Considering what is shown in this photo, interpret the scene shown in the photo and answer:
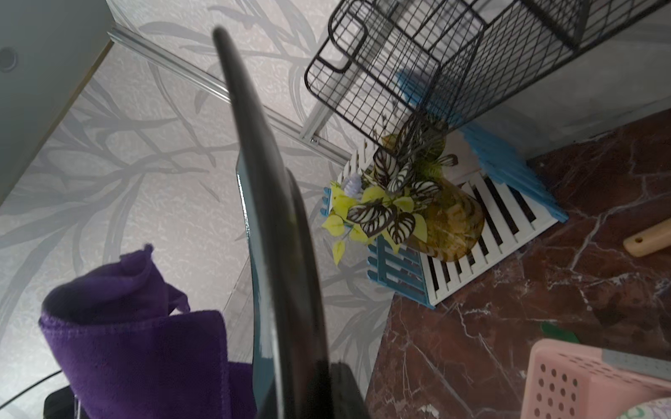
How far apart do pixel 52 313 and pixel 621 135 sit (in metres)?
0.671

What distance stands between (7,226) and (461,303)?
967 mm

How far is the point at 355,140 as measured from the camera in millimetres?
778

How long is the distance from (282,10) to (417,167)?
356 mm

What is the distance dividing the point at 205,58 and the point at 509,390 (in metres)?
0.867

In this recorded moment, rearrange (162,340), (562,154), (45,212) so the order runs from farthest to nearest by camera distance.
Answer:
1. (45,212)
2. (562,154)
3. (162,340)

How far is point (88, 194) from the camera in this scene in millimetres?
622

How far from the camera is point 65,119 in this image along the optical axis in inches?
24.66

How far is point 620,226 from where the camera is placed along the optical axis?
40.0 cm

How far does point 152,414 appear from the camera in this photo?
18.8 centimetres

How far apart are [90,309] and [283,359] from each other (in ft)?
0.671

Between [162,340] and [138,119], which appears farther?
[138,119]

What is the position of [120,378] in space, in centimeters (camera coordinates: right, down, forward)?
(-14.5, 10.6, 17.8)

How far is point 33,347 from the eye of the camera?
0.544m

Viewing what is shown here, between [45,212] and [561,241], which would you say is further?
[45,212]

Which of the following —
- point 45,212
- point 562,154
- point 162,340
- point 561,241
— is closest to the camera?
point 162,340

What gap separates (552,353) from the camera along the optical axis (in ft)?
1.113

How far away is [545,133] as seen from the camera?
0.553 metres

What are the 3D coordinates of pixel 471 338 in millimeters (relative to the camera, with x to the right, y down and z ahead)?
(236, 212, 520)

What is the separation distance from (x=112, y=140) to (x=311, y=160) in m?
0.511

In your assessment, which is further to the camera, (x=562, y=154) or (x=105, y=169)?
(x=105, y=169)

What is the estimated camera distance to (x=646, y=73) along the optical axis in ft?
1.377

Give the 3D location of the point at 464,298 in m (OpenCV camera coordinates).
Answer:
(0.246, 0.161, 0.570)
